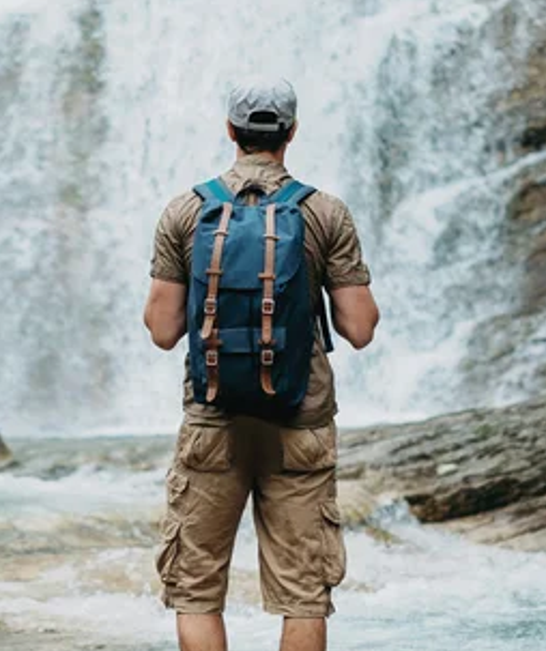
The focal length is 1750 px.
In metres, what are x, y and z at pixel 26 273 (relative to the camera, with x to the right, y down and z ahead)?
(-2.81, -0.59, 19.88)

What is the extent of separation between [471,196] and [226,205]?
14358 mm

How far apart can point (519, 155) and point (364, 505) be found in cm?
829

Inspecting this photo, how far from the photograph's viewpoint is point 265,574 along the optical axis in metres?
4.56

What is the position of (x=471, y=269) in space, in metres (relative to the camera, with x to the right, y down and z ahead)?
(2.07, -0.58, 18.15)

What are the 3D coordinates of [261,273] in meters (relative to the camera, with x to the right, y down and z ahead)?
(-0.03, -0.13, 4.32)

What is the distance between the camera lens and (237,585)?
28.8 feet

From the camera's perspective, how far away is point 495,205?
60.5 ft

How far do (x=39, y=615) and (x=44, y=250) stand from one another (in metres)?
12.6

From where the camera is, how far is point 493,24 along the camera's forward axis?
19.5m

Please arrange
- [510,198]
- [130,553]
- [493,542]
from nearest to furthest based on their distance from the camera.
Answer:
[130,553]
[493,542]
[510,198]

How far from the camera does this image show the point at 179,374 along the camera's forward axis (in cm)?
1918

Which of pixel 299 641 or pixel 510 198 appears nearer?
pixel 299 641

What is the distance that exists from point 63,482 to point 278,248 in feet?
29.2

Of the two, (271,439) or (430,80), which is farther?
(430,80)

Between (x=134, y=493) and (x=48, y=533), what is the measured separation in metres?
2.11

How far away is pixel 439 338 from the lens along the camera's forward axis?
17857 millimetres

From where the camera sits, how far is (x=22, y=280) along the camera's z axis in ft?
65.2

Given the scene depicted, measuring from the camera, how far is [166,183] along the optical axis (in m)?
20.1

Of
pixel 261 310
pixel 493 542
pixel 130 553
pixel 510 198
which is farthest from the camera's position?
pixel 510 198

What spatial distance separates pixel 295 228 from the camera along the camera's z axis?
4401 mm

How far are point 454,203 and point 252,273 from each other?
14.5m

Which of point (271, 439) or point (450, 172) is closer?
point (271, 439)
